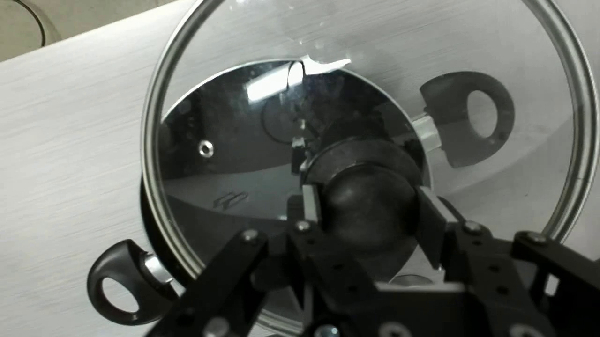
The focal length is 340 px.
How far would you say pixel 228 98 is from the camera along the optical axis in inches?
7.83

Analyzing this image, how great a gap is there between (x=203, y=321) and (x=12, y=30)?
1.200 metres

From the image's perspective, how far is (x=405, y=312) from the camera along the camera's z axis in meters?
0.084

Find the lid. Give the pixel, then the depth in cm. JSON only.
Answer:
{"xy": [225, 201], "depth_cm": 22.1}

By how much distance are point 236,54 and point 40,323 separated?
41.7 centimetres

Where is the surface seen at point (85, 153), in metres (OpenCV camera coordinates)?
(-0.228, -0.018, 0.362)

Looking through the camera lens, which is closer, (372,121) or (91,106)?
(372,121)

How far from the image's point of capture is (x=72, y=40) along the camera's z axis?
324 millimetres

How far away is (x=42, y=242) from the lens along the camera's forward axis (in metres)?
0.395

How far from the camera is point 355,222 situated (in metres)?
0.153

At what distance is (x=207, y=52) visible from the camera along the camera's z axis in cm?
33.9

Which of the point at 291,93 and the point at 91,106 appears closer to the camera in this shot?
the point at 291,93

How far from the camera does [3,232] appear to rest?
1.269 feet

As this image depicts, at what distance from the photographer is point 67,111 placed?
0.346 metres

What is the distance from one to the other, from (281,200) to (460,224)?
113mm

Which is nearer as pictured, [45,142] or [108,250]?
[108,250]

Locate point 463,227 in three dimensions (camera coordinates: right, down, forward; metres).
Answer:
(0.060, 0.021, 0.127)

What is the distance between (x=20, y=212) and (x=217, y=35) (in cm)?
29.3
